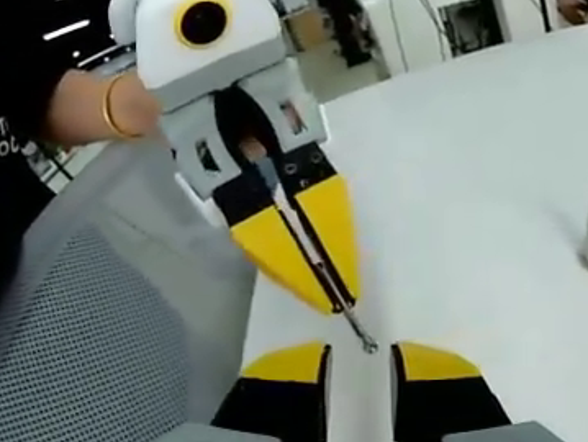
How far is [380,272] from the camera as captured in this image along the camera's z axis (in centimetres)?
23.8

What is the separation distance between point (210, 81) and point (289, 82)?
4.1 centimetres

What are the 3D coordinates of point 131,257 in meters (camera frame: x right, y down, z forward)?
(-0.136, 0.033, 0.268)

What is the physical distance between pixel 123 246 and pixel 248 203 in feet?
0.588

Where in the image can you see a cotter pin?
(354,333)

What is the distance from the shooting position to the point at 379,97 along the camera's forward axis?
0.484m

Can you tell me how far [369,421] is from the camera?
16.1cm

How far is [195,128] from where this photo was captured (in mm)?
166

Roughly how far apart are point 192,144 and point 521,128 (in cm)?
29.9

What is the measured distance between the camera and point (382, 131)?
395mm

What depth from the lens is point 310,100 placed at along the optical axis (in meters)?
0.163

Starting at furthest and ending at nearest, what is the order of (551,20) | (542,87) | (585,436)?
(551,20) → (542,87) → (585,436)

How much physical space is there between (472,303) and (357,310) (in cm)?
7.5

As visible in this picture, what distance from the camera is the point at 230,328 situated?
30.5 centimetres

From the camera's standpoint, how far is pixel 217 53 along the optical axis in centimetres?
15.3

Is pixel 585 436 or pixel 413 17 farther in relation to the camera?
pixel 413 17

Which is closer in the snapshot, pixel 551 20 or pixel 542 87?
pixel 542 87

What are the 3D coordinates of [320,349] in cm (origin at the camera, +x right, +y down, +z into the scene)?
(0.8, 4.2, 10.7)
